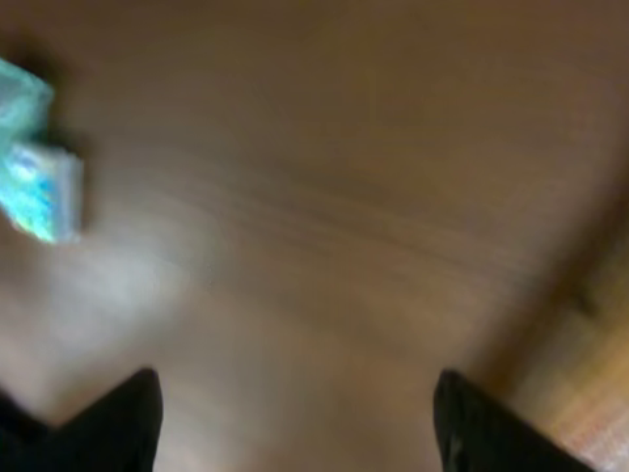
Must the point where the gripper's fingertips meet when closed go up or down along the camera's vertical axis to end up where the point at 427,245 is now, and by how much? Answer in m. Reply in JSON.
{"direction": "up", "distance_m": 0.029}

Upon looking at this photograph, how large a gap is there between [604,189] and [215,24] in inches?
9.52

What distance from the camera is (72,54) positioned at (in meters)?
0.323

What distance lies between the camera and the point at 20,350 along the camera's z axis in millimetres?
459

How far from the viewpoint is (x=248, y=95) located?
0.897 feet

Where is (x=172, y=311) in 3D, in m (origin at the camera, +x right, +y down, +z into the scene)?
(-0.118, 0.063, 0.348)

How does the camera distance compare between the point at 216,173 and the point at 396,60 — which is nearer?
the point at 396,60

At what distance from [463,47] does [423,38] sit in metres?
0.021

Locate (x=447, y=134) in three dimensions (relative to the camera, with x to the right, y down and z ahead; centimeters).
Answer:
(7.2, -5.5, 23.3)

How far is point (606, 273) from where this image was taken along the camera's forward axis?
212mm

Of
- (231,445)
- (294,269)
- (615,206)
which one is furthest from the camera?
(231,445)

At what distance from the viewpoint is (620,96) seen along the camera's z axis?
0.201 m

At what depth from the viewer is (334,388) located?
11.89 inches

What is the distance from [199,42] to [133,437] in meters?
0.263

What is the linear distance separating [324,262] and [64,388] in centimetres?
34.8

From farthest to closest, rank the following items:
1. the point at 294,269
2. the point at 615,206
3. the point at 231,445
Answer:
the point at 231,445, the point at 294,269, the point at 615,206

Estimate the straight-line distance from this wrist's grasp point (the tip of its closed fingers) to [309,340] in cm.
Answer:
21.0

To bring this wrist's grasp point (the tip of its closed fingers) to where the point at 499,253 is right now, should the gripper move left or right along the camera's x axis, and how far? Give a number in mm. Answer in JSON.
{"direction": "right", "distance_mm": 106}

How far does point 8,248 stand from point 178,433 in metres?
0.256

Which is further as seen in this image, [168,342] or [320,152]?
[168,342]

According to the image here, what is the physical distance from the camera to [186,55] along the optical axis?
0.284m

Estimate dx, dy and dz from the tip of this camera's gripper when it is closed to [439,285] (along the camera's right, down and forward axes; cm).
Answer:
(7.8, -0.5, 16.0)

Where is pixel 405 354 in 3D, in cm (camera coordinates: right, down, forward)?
(5.8, 7.6, 27.5)

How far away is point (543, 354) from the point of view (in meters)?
0.233

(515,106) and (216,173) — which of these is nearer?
(515,106)

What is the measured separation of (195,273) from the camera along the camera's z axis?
32.8cm

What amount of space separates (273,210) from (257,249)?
0.106 feet
